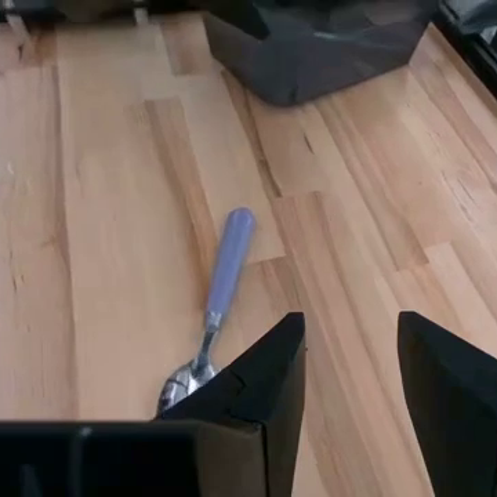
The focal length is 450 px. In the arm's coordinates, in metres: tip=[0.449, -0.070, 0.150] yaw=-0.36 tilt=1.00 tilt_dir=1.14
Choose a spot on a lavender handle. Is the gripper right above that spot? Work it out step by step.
Lavender handle: pixel (240, 220)
Where the gripper would land: (302, 463)
Error right in the image ≈ -0.047 m
Error up in the image ≈ 0.150 m
Image right, in the arm's axes = (cos(yaw), sin(yaw)) = (cos(-0.36), sin(-0.36)) = (0.936, -0.352)
Image up, in the arm's axes = (-sin(yaw), cos(yaw)) = (0.352, 0.936)
Move = error right × image right + error up × image up = -0.047 × (0.936, -0.352) + 0.150 × (0.352, 0.936) = (0.009, 0.157) m
Goal = tip + move = (0.449, -0.070) + (0.009, 0.157) = (0.458, 0.087) m
Distance to move = √(0.009² + 0.157²) = 0.157 m
Lined up (within 0.02 m)? 0.157 ≥ 0.02, so no
